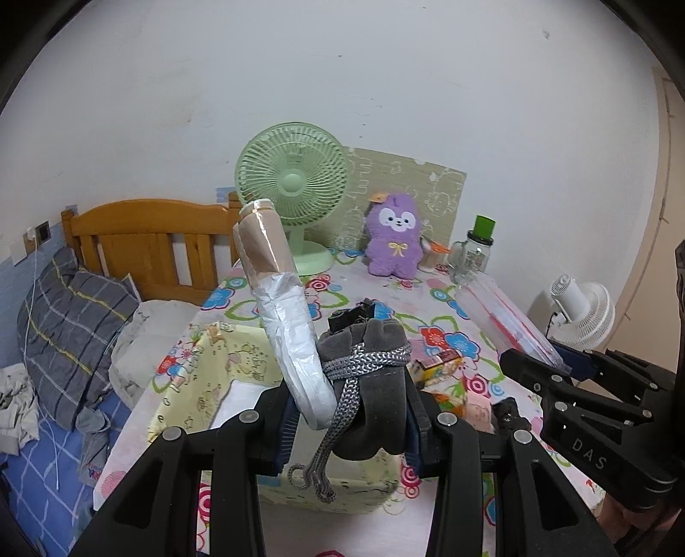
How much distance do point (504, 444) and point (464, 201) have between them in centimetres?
73.6

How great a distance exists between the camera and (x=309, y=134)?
15.68 inches

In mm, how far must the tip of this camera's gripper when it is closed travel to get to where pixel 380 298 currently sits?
418

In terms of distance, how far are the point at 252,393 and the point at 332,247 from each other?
52.3 centimetres

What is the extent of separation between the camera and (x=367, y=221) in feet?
2.07

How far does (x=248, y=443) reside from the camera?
6.8cm

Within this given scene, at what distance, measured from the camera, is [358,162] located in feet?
2.02

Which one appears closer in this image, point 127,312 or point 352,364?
point 352,364

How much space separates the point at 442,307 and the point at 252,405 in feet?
1.40

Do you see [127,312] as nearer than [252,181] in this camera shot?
No

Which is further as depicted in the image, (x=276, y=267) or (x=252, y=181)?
(x=252, y=181)

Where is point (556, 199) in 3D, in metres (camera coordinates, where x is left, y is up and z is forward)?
(-0.706, 0.335, 0.619)

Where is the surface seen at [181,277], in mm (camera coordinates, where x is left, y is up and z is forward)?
(562, 77, 778)

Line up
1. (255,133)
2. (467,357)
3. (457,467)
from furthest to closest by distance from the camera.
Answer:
(255,133), (467,357), (457,467)

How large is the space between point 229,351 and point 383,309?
30.8cm

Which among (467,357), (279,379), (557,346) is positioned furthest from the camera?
(467,357)

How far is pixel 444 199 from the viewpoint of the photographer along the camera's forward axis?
66.1cm

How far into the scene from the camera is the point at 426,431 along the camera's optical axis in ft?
0.24

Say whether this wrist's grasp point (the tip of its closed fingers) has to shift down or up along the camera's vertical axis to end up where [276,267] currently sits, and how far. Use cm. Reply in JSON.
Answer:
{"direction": "up", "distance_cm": 4.7}

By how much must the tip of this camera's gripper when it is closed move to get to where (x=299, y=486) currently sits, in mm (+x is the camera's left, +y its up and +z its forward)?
(31, -93, 15)

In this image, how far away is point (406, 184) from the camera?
2.115 ft

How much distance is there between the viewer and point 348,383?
0.292 feet

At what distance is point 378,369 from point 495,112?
31.46 inches

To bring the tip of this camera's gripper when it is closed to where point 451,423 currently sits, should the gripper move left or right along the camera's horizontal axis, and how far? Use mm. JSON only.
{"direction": "right", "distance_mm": 35}

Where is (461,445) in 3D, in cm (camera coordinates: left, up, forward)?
(-3.4, -4.3, 6.3)

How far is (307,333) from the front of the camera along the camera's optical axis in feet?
0.31

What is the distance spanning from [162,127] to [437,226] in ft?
2.90
